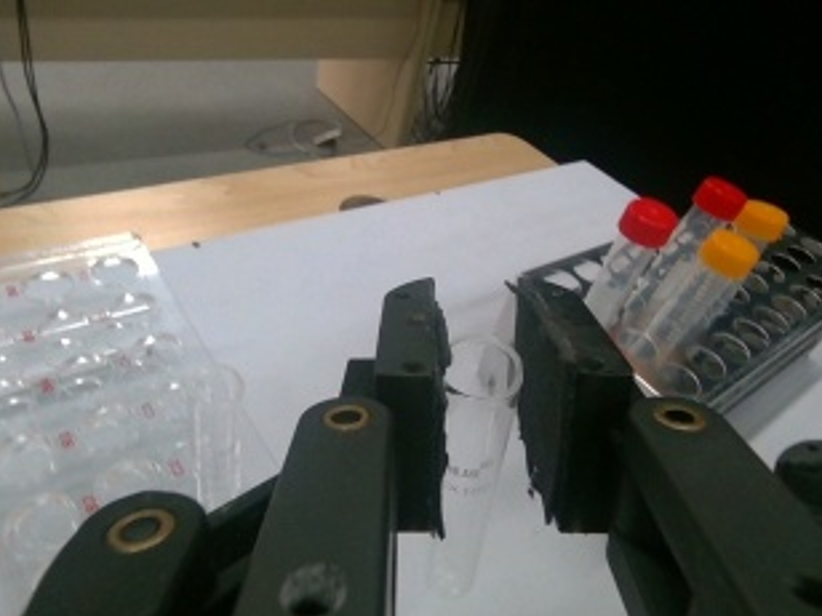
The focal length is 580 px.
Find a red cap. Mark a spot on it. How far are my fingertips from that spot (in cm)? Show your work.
Where the fingertips would meet: at (465, 358), depth ≈ 11.4 cm
Red cap: at (649, 220), depth ≈ 22.8 cm
Ahead = object depth − fingertip depth = 22.8 − 11.4 = 11.4 cm
Right of the fingertips ≈ 8.3 cm
Down from the fingertips ≈ -4.7 cm
Straight-line distance = √(ahead² + right² + down²) = √(11.4² + 8.3² + (-4.7)²) = 14.9 cm
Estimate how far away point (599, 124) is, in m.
1.195
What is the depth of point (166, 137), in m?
1.789
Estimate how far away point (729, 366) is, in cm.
26.5
